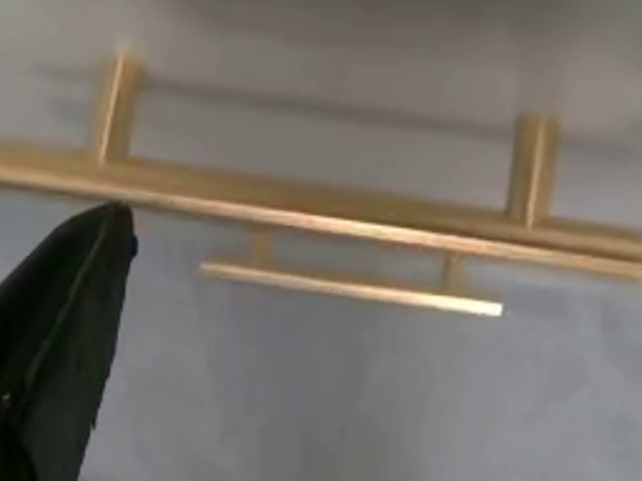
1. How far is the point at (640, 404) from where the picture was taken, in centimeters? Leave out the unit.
58.1
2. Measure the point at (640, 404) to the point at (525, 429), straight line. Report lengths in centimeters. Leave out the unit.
8.6
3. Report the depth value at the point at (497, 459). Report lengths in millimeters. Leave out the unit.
588
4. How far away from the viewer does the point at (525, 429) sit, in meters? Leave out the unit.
0.588
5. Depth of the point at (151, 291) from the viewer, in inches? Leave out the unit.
24.6
